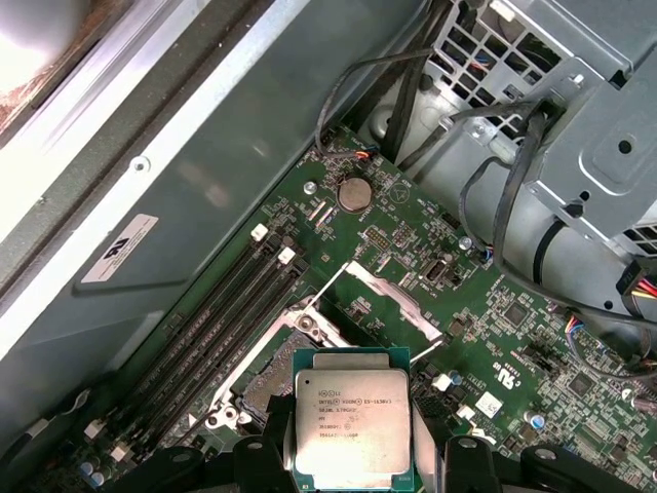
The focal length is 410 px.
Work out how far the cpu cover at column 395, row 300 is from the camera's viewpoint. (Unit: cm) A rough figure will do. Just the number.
25
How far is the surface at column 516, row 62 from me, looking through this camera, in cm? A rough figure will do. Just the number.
20
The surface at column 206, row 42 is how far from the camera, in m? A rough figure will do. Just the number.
0.10
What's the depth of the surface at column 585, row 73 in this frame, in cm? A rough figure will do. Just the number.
17
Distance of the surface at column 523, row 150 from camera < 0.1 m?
No
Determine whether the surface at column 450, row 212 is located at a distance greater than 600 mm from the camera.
No
